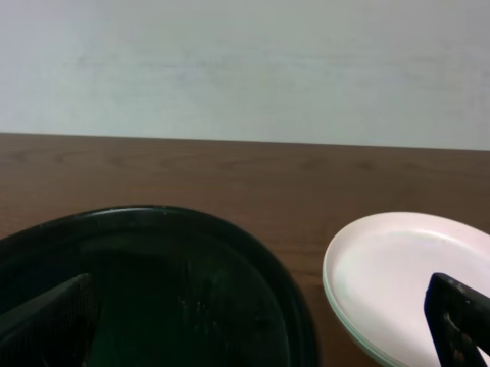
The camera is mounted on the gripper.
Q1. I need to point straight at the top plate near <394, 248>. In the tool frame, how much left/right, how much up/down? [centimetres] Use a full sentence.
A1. Aligning the claw with the top plate near <394, 248> in the end effector's frame takes 14.3 centimetres right and 13.5 centimetres down.

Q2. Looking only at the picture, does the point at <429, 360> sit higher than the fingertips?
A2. No.

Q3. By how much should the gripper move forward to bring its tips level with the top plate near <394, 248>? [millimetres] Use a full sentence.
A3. The forward distance from the fingertips along the approach axis to the top plate near <394, 248> is 214 millimetres.

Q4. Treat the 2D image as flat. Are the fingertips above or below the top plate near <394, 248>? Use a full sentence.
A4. In the 2D image, the fingertips are below the top plate near <394, 248>.

